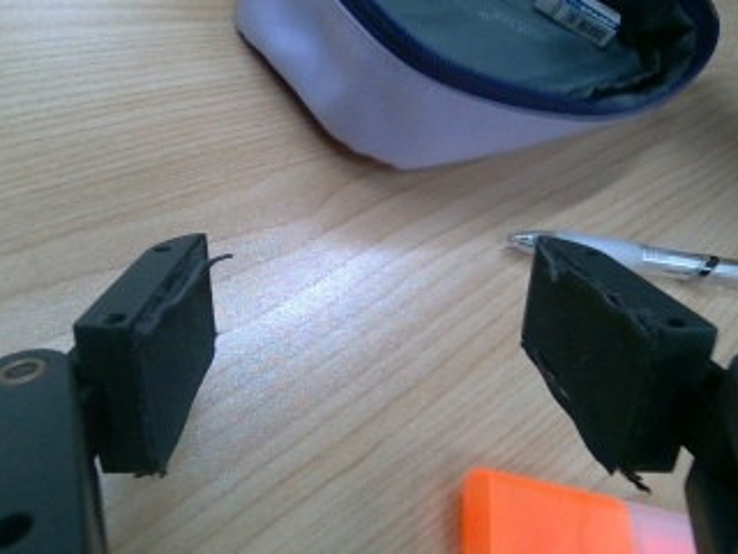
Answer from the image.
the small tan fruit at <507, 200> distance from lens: Small tan fruit not visible
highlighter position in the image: <554, 520>
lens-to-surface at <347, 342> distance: 14 cm
